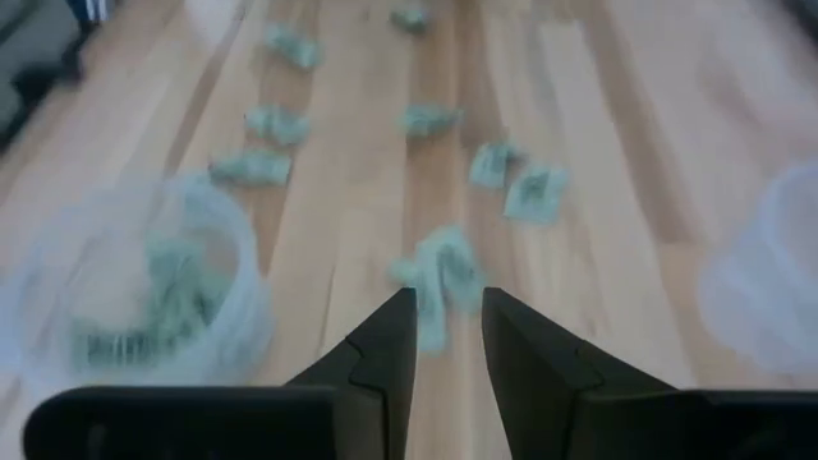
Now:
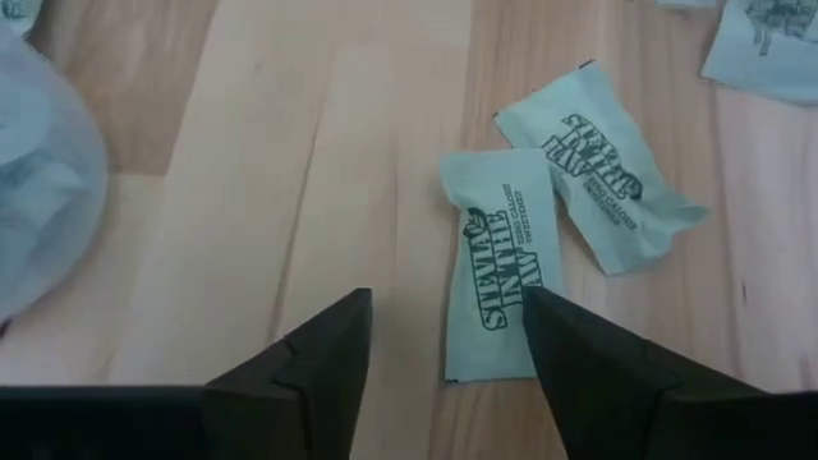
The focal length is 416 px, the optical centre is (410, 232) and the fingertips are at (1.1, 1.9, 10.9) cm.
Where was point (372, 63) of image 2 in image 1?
[357, 223]
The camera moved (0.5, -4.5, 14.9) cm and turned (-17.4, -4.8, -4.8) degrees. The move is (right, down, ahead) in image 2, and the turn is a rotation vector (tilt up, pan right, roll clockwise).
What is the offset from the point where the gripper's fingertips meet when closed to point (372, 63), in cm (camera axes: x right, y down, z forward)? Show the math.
In image 1: (357, 223)
Lens distortion: small, but the parallax is too slight for a reliable depth
Depth ≈ 13.3 cm
Right of the camera = (x - centre x) × depth / focal length = (372 - 410) × 13.3 / 416 = -1.2 cm
Down from the camera = (y - centre y) × depth / focal length = (63 - 232) × 13.3 / 416 = -5.4 cm
From the fingertips = (right, down, depth) - fingertips = (-1.2, -5.4, 13.3) - (1.1, 1.9, 10.9) = (-2.3, -7.3, 2.4) cm
Is that point where the fingertips would close? no
